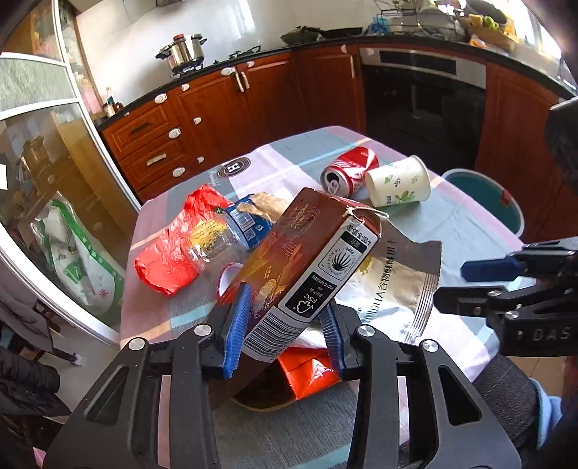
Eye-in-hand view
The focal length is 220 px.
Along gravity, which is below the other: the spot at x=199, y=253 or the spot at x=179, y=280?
It's the spot at x=179, y=280.

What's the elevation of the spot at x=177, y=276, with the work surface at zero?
It's 3.1 centimetres up.

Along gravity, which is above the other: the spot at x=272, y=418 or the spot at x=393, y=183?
It's the spot at x=393, y=183.

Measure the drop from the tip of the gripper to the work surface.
The tips are 10.0 centimetres up.

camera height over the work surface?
The camera is at 21.5 centimetres.

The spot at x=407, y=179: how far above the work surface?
Its height is 5.1 centimetres.

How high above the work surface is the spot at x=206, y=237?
Its height is 5.6 centimetres.

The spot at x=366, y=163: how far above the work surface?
Its height is 4.3 centimetres.

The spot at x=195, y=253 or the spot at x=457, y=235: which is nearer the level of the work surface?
It's the spot at x=457, y=235.

